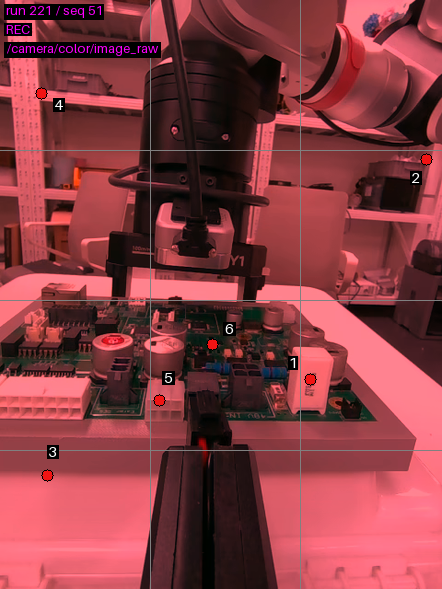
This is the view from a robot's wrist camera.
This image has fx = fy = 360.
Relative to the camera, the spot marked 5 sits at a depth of 0.14 meters.
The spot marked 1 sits 0.14 meters from the camera.
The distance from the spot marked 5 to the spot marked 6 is 0.07 meters.
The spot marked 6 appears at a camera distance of 0.21 meters.
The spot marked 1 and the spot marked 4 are 2.45 meters apart.
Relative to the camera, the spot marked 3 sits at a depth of 0.13 meters.
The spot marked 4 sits 2.03 meters from the camera.
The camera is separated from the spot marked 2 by 2.54 meters.
